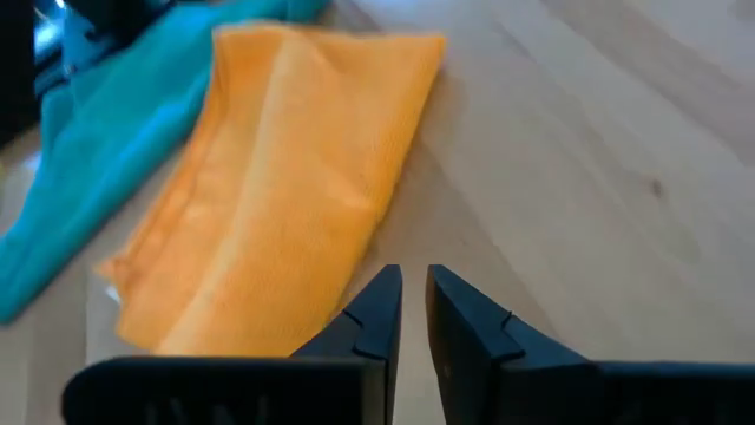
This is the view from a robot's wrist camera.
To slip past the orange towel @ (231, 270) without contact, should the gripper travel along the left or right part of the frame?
right
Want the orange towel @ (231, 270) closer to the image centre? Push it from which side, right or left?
left
